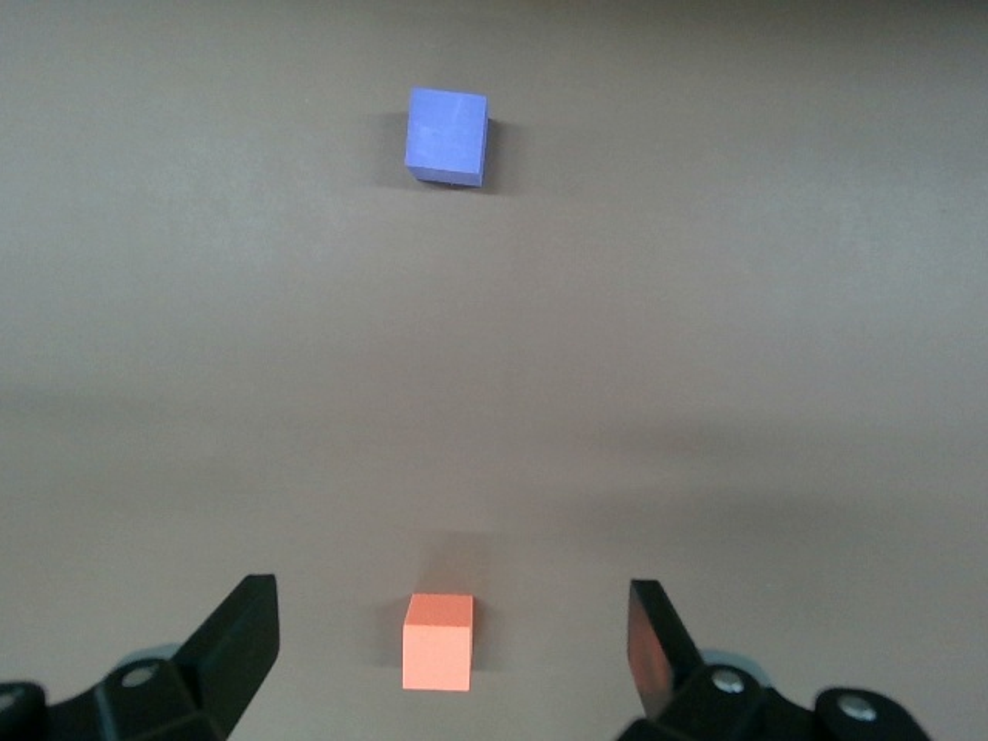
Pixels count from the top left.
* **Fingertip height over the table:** 391 mm
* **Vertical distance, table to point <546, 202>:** 0 mm
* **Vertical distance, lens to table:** 545 mm
